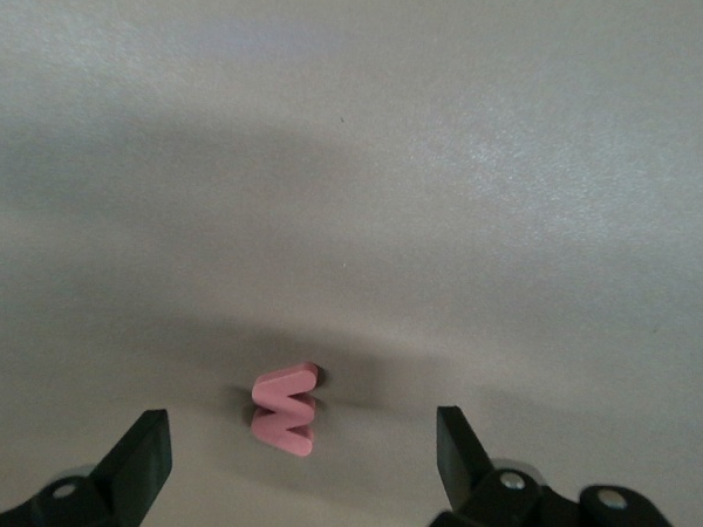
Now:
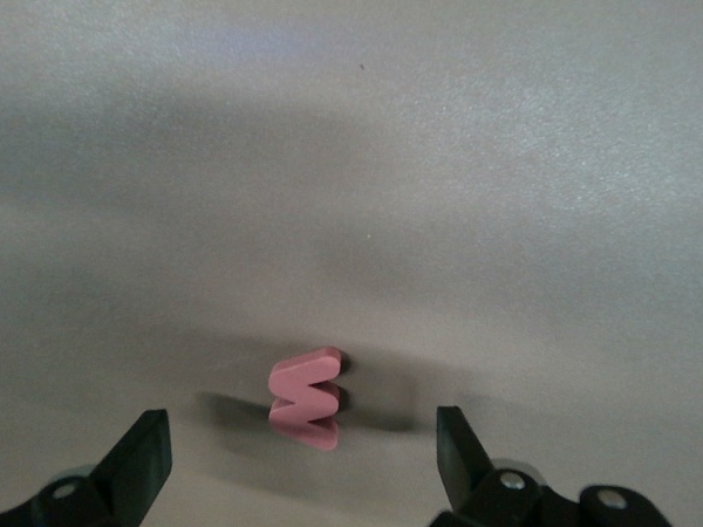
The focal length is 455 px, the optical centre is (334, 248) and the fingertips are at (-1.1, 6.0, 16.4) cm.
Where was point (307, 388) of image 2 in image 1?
[286, 398]
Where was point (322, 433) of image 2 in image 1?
[299, 440]
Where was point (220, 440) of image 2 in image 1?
[216, 436]
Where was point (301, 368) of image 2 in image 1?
[281, 380]
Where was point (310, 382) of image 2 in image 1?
[289, 394]
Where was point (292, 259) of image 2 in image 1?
[276, 282]
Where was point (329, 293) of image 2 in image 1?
[310, 313]
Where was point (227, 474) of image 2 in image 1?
[222, 467]
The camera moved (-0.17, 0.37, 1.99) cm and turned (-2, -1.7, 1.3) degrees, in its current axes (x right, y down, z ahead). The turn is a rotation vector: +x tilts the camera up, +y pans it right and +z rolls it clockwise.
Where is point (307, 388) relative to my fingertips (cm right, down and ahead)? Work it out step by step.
Match in image 1: (286, 398)
Lens distortion: small
Corrected for the turn = (286, 398) rotated by (2, 1.7, -1.3) degrees = (303, 381)
Disparity in y = 381 − 388 = -7 px, too small to triangulate
Estimated depth ≈ 15.2 cm
Right of the camera = (x − centre x) × depth / focal length = (307 − 334) × 15.2 / 455 = -0.9 cm
Down from the camera = (y − centre y) × depth / focal length = (388 − 248) × 15.2 / 455 = 4.7 cm
From the fingertips = (right, down, depth) − fingertips = (-0.9, 4.7, 15.2) − (-1.1, 6.0, 16.4) = (0.2, -1.3, -1.2) cm
Between the fingers? maybe
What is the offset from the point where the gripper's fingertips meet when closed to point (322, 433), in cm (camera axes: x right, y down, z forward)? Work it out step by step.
Match in image 1: (299, 440)
Lens distortion: small
Corrected for the turn = (299, 440) rotated by (2, 1.7, -1.3) degrees = (317, 422)
Disparity in y = 422 − 433 = -11 px
Pixels from centre = 422 − 248 = 174 px
Depth = (focal length × move down − pixels from centre × move ahead) / disparity = (455 × 0.37 − 174 × 1.99) / (-11) = (168.35 − 346.26) / (-11) = -177.91 / (-11) = 16.2 cm
Right of the camera = (x − centre x) × depth / focal length = (322 − 334) × 16.2 / 455 = -0.4 cm
Down from the camera = (y − centre y) × depth / focal length = (433 − 248) × 16.2 / 455 = 6.6 cm
From the fingertips = (right, down, depth) − fingertips = (-0.4, 6.6, 16.2) − (-1.1, 6.0, 16.4) = (0.7, 0.6, -0.2) cm
Between the fingers? yes
